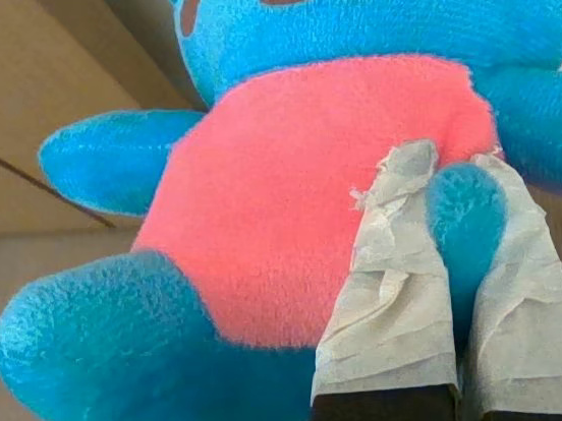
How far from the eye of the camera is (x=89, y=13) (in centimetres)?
40.9

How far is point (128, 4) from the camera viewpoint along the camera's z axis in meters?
0.541

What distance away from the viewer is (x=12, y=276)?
788 millimetres

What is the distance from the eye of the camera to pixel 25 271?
78.5 centimetres

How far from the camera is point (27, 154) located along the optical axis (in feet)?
1.834
